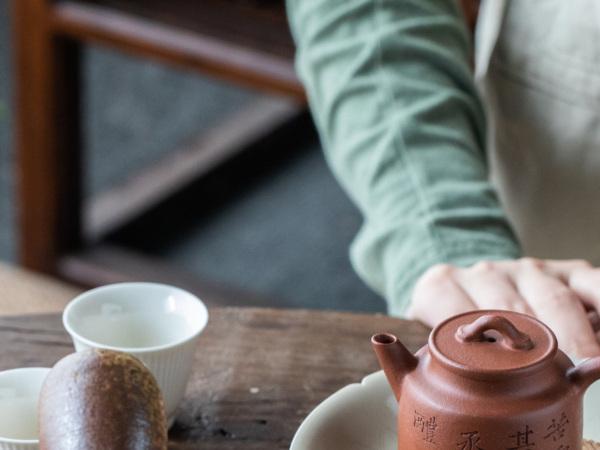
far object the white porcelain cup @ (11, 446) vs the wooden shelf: wooden shelf
